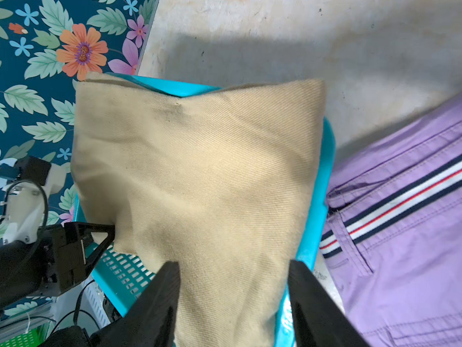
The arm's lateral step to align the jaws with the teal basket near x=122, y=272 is 0.13 m left.
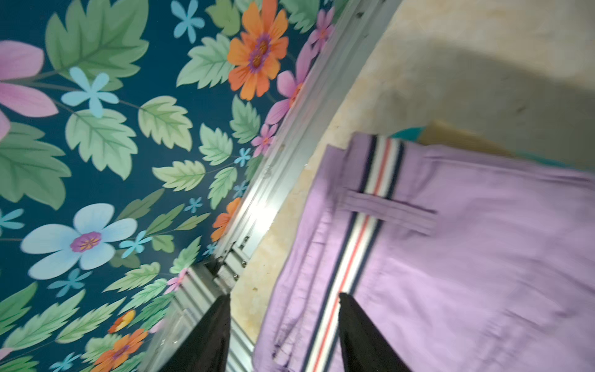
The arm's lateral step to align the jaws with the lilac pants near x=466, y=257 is 0.11 m right.
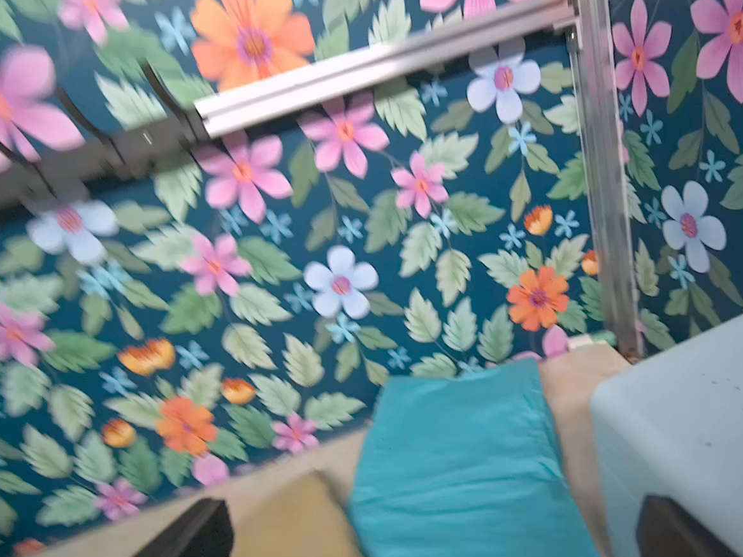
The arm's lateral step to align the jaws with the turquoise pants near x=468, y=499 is 0.04 m right.
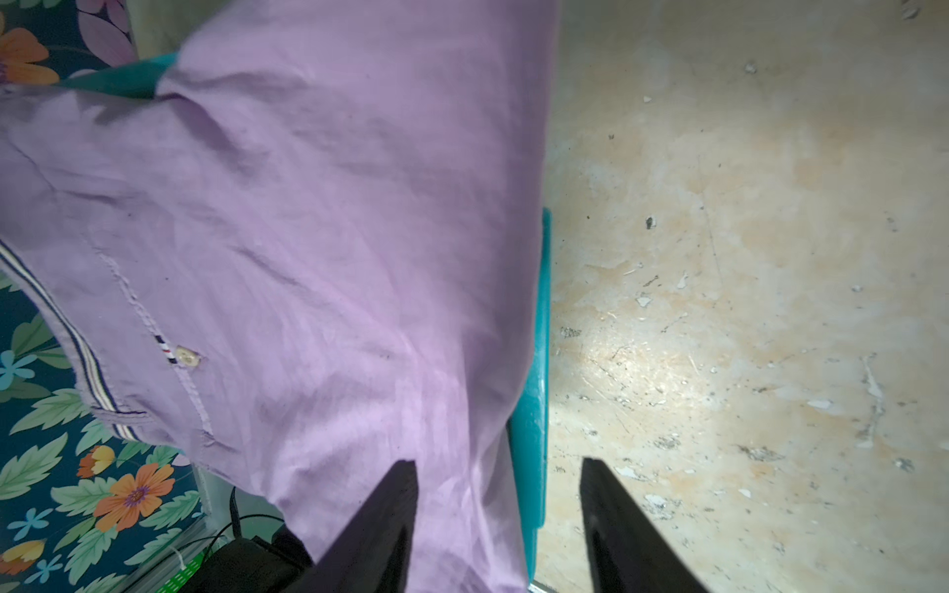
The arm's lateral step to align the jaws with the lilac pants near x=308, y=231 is 0.06 m left.
